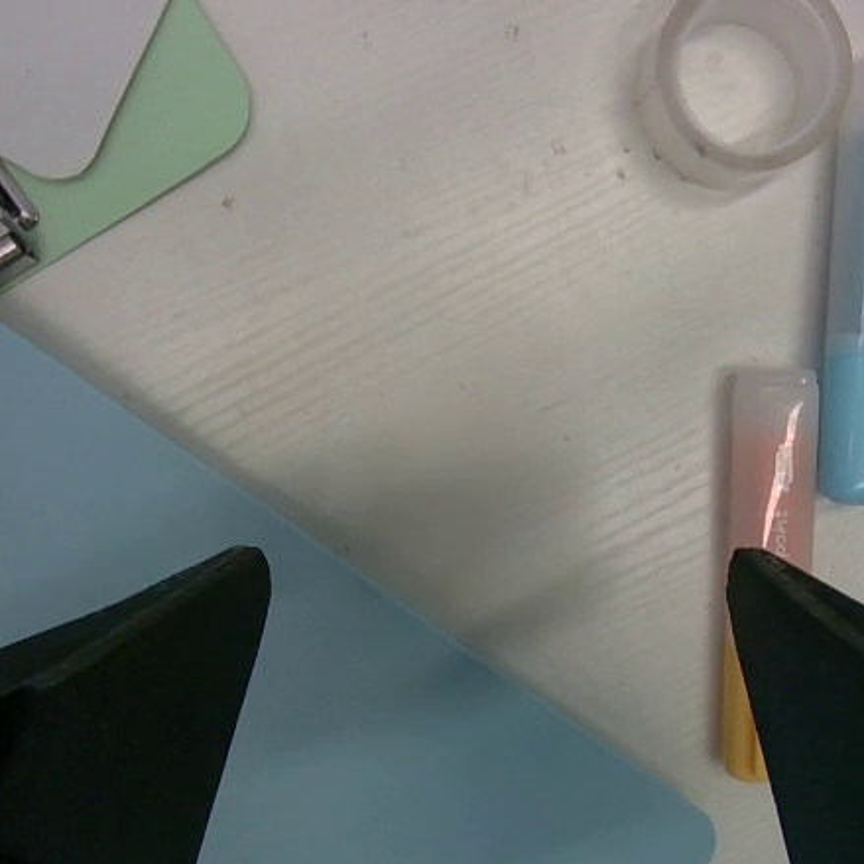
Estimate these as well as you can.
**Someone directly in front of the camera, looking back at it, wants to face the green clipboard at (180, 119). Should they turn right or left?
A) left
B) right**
B

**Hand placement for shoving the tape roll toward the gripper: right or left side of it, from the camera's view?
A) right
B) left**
A

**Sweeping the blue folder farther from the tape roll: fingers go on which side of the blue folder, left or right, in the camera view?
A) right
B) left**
A

